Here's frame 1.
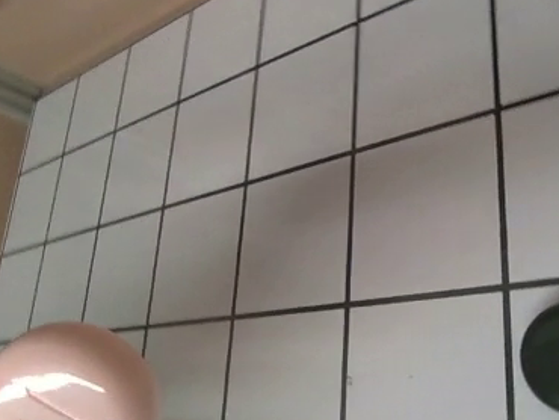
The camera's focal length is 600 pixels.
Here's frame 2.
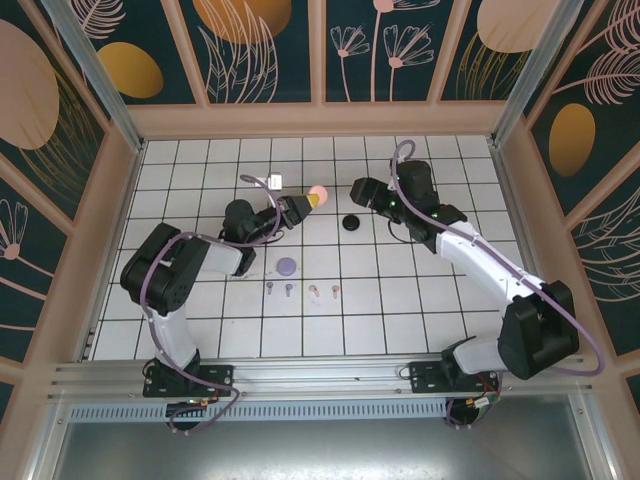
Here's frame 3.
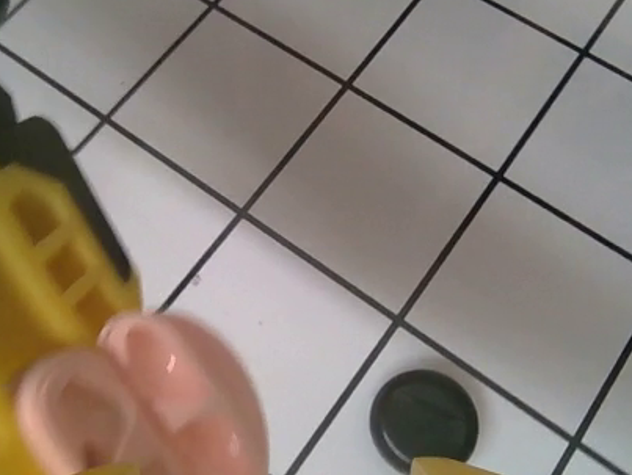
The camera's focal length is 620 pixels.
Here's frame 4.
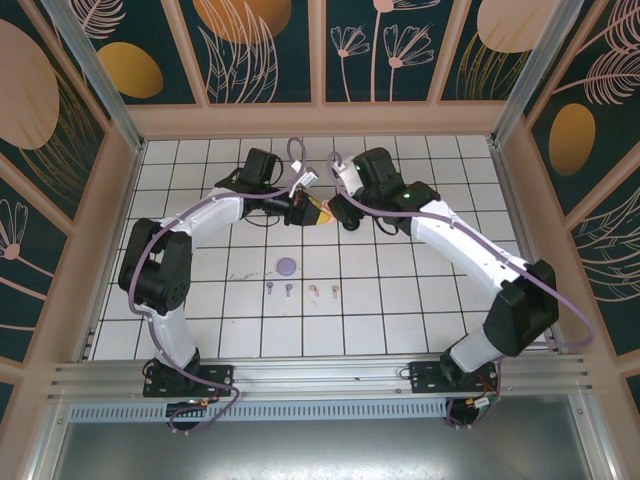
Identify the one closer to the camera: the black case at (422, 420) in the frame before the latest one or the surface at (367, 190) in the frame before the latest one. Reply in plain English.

The black case at (422, 420) in the frame before the latest one, it seems.

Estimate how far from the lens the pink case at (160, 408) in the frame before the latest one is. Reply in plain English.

Depth: 12.0 cm.

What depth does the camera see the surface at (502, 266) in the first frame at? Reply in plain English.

Around 29.0 cm.

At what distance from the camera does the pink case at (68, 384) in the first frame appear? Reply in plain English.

16.5 cm from the camera.

